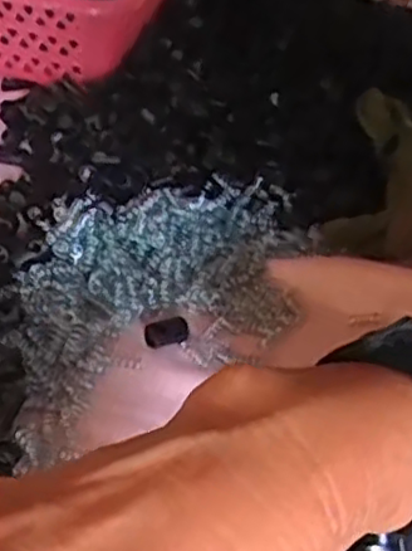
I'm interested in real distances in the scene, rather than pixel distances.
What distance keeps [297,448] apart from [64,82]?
41.0 cm

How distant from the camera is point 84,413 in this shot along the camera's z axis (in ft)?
1.086

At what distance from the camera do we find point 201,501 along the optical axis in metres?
0.173

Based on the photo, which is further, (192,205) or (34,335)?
(192,205)

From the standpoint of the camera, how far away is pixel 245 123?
523mm

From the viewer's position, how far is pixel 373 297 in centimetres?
41.3

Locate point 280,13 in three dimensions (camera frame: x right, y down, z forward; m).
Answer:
(0.058, -0.205, 0.628)

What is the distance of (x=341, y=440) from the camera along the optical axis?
195 millimetres

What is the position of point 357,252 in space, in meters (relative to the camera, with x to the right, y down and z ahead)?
(0.085, -0.013, 0.444)

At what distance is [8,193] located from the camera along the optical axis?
442 millimetres

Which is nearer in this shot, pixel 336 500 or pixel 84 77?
pixel 336 500

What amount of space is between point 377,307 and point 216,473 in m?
0.250

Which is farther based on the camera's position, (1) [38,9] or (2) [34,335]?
(1) [38,9]

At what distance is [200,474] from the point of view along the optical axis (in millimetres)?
179

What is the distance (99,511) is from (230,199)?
30.3 centimetres

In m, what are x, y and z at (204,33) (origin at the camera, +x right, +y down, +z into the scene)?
(-0.002, -0.190, 0.627)

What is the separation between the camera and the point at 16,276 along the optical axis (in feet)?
1.261

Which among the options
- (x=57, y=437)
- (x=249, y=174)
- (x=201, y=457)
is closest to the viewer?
(x=201, y=457)

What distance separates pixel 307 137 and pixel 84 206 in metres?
0.188

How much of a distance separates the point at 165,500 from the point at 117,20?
0.398 metres

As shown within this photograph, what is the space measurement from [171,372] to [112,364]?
2.8cm

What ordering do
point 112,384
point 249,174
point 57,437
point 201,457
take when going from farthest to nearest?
point 249,174 > point 112,384 > point 57,437 > point 201,457

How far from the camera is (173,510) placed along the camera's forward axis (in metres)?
0.171
